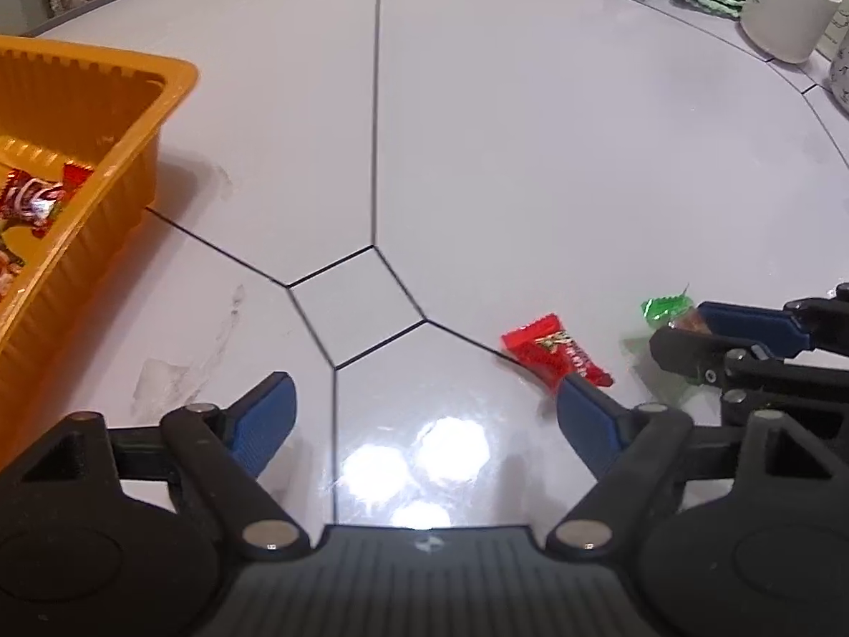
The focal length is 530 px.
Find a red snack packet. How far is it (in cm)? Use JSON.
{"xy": [542, 346], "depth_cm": 20.6}
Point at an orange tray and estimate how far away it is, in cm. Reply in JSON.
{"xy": [2, 103], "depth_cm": 24.8}
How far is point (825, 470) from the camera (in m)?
0.064
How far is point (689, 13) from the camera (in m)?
0.420
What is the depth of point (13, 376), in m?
0.158
